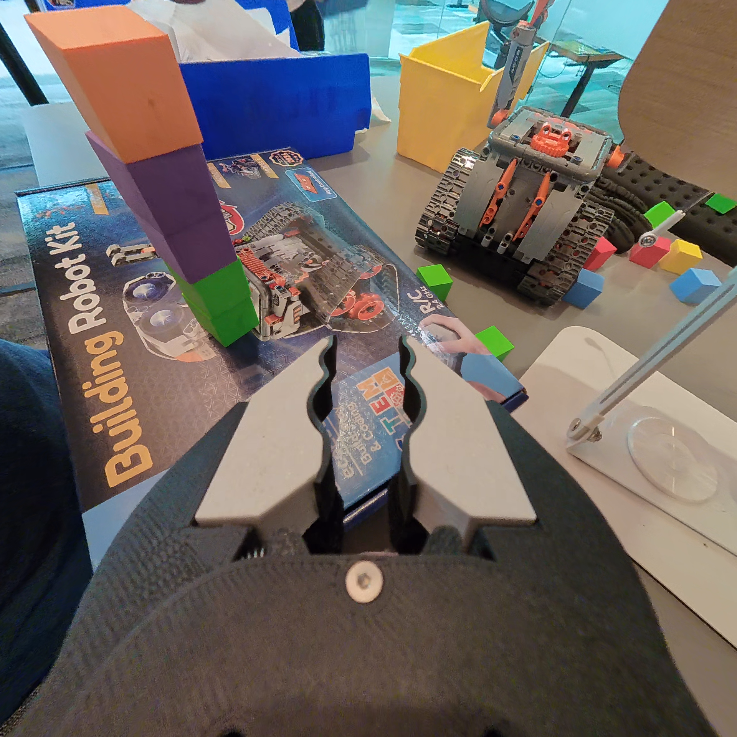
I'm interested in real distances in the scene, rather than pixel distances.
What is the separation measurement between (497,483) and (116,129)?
0.448 feet

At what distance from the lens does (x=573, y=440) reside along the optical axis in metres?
0.221

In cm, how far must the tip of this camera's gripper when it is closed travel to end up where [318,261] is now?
10.1

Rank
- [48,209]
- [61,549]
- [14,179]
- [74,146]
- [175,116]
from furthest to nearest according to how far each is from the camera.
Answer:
1. [14,179]
2. [74,146]
3. [61,549]
4. [48,209]
5. [175,116]

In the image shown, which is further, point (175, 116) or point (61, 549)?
point (61, 549)

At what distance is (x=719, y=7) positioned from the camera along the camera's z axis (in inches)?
3.74

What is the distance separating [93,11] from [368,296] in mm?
155

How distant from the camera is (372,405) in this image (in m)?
0.170

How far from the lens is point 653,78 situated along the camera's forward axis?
0.405 ft

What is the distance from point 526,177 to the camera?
0.251m

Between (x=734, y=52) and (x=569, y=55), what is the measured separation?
319.8 cm

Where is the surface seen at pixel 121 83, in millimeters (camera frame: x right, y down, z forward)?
(-64, -75, 81)

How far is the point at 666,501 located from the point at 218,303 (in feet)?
1.025

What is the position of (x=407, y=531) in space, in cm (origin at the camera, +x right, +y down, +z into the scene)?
(2.3, 9.7, 18.3)

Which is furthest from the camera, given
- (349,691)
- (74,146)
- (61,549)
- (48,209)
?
(74,146)

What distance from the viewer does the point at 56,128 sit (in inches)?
14.83

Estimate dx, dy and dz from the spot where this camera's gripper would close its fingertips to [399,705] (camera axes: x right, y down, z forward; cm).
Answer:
(0.3, 5.6, -11.4)

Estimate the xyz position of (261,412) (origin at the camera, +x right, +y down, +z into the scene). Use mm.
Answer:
(-31, 12, 88)

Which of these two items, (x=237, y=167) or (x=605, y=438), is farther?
(x=237, y=167)

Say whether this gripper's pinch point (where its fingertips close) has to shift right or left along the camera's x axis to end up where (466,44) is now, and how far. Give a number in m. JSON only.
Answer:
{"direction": "right", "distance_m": 0.147}

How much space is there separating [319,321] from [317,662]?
6.70 inches

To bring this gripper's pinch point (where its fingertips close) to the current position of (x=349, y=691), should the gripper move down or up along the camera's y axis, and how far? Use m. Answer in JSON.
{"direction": "down", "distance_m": 0.056}

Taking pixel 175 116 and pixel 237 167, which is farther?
pixel 237 167

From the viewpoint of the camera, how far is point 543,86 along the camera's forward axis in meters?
3.311

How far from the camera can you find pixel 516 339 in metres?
0.285

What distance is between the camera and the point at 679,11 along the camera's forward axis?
101 mm

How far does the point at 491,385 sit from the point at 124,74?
0.193 meters
